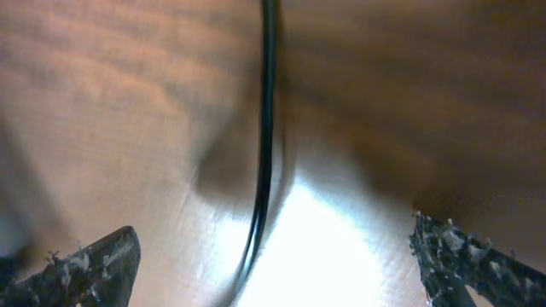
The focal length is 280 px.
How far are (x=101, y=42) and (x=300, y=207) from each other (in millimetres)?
110

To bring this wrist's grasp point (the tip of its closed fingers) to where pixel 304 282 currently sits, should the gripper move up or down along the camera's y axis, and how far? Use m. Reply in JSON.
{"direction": "down", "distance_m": 0.020}

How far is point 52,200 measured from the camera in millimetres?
155

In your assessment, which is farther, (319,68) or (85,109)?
(85,109)

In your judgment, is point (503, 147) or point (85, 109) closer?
point (503, 147)

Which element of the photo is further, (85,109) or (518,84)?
(85,109)

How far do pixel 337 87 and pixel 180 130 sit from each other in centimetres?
6.6

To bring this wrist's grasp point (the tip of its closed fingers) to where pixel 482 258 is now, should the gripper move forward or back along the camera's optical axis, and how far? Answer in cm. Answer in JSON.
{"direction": "back", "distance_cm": 2.5}

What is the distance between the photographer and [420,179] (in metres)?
0.092

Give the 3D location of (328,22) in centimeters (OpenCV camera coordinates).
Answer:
(1.9, -4.2, 8.9)

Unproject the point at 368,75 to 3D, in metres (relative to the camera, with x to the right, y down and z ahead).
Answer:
(0.032, -0.025, 0.089)

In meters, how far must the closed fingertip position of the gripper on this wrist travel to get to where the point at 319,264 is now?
0.028

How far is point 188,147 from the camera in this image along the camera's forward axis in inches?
4.62

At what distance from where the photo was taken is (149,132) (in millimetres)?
122

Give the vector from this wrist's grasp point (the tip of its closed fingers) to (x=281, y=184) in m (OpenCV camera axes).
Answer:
(0.004, -0.022, 0.013)

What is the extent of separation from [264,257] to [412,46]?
9.6cm

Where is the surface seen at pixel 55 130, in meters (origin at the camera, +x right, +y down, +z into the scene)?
(-0.110, -0.011, 0.140)

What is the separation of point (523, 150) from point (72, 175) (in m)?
0.190

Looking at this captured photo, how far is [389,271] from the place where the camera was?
10.2 centimetres

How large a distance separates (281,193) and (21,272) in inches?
7.67

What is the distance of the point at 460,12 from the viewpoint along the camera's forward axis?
0.257ft

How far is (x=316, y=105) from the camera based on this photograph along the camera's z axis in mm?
96

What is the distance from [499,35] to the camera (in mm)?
77

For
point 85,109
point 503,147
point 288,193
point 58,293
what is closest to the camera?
point 58,293

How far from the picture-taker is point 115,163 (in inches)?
5.22

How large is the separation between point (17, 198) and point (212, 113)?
0.146 m

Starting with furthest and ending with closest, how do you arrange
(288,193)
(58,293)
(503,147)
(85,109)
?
(85,109) > (288,193) > (503,147) > (58,293)
